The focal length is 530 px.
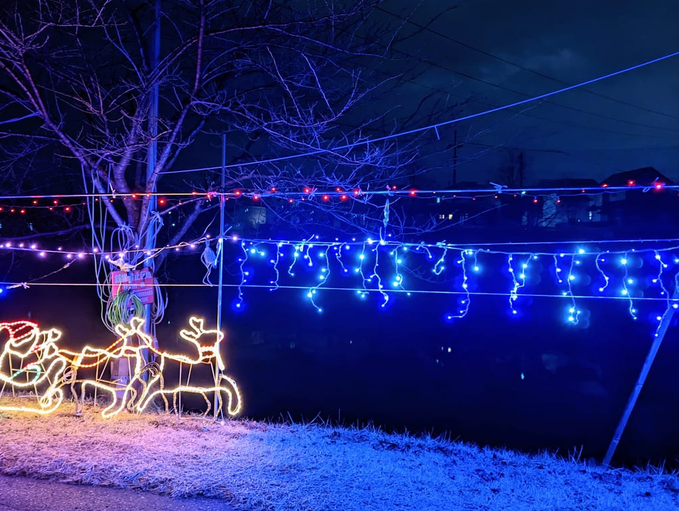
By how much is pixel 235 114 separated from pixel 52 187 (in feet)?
16.6

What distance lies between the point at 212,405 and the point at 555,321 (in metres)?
14.8

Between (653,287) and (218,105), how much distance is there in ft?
60.0

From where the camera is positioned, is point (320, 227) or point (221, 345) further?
point (221, 345)

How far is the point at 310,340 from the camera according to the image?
18.3 metres

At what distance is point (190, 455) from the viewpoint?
4.89m

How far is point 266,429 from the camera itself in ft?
20.2

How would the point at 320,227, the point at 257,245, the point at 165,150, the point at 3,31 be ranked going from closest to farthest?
1. the point at 3,31
2. the point at 165,150
3. the point at 320,227
4. the point at 257,245

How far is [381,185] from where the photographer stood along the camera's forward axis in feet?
25.1

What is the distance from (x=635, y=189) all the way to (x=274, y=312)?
1800cm

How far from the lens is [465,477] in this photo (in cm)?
482

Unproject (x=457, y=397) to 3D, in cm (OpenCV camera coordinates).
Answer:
(263, 317, 1220)

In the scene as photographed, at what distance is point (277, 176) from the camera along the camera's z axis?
7.31 m

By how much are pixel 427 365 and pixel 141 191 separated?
10482 mm

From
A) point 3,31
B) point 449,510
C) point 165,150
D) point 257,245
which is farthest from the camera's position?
point 257,245

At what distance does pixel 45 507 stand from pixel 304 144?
14.6 ft

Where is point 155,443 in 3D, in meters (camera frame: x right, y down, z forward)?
(-1.81, 1.86, 5.20)

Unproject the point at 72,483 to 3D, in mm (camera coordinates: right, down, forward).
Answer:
(-2098, 1792, 4114)

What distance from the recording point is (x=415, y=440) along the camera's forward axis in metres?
6.04

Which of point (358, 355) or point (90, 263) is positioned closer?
point (90, 263)

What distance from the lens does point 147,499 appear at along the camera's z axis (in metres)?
3.89

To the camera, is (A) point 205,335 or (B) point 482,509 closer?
(B) point 482,509

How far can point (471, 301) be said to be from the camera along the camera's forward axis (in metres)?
22.3
